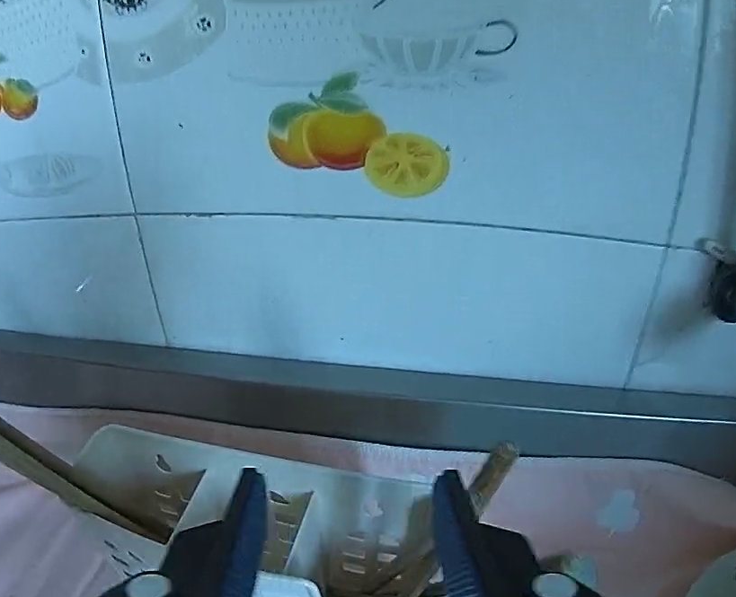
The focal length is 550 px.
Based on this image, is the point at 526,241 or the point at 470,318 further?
the point at 470,318

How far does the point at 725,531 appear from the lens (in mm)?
318

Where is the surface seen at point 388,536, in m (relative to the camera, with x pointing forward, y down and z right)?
(0.276, 0.126, 0.012)

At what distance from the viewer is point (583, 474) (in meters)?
0.347

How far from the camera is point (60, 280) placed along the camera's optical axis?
1.235ft

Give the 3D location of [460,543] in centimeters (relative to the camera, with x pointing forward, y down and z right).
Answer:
(9.6, 4.6, 1.8)

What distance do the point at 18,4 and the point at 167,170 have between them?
0.157 meters

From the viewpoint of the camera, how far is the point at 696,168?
0.854 feet

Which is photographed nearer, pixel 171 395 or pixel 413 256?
pixel 413 256

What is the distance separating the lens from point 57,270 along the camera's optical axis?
1.218 ft

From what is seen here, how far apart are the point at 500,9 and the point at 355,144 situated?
0.350ft

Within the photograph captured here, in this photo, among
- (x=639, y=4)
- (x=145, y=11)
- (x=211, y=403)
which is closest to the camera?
(x=639, y=4)

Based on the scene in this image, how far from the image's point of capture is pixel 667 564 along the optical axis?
0.328 meters

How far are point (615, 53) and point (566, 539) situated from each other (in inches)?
12.81

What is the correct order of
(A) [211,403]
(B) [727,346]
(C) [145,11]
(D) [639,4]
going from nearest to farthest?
(D) [639,4], (C) [145,11], (B) [727,346], (A) [211,403]

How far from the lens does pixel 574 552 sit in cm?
35.6

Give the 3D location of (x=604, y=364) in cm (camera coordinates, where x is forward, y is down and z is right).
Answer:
(33.9, 4.1, 15.6)

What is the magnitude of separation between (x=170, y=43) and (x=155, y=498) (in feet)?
0.866

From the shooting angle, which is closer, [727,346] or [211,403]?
[727,346]

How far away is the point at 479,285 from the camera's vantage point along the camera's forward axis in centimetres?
32.6

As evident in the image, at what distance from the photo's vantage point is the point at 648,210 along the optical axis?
0.280m

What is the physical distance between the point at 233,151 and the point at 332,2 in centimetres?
10.3

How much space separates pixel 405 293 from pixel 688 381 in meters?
0.208
